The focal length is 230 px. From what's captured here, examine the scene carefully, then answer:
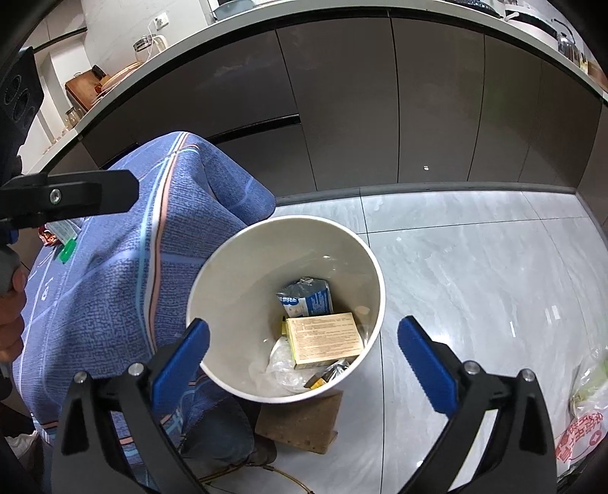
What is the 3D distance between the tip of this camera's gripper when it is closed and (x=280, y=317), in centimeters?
28.6

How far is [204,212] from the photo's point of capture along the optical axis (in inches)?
8.56

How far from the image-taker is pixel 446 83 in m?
0.504

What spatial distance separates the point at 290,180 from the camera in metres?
0.906

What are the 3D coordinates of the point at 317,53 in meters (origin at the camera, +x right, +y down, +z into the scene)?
(0.035, -0.581, 0.499)

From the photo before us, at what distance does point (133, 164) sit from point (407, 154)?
85.3 centimetres

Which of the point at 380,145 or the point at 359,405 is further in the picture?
the point at 380,145

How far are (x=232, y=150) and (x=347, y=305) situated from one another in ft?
2.369

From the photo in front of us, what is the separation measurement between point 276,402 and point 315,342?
172 millimetres

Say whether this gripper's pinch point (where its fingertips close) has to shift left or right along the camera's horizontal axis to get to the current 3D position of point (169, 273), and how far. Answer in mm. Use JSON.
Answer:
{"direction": "left", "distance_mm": 126}

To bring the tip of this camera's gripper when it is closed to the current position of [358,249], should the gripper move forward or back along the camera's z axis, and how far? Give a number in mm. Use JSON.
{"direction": "forward", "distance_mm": 100}

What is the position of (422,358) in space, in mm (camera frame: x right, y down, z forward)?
(48, 44, 80)

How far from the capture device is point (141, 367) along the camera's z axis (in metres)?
0.061

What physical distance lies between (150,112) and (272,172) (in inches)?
22.30

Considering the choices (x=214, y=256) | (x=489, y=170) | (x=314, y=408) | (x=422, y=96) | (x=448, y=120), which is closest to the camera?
(x=214, y=256)

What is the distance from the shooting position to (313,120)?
27.24 inches

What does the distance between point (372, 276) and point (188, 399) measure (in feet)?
0.830

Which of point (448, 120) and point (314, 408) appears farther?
point (448, 120)

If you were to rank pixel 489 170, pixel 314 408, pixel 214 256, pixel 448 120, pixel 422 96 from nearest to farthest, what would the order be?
pixel 214 256
pixel 314 408
pixel 422 96
pixel 448 120
pixel 489 170

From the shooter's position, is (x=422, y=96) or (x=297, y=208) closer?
(x=422, y=96)

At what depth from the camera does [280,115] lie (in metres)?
0.680

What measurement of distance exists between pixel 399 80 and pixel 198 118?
0.690m

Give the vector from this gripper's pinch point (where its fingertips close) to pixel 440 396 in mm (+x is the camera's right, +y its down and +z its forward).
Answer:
(47, 14, -69)

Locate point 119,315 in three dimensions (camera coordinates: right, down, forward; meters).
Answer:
(-0.144, 0.049, 0.134)

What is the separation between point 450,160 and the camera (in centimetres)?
74.9

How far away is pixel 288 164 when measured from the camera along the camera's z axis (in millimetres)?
847

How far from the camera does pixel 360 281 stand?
0.873ft
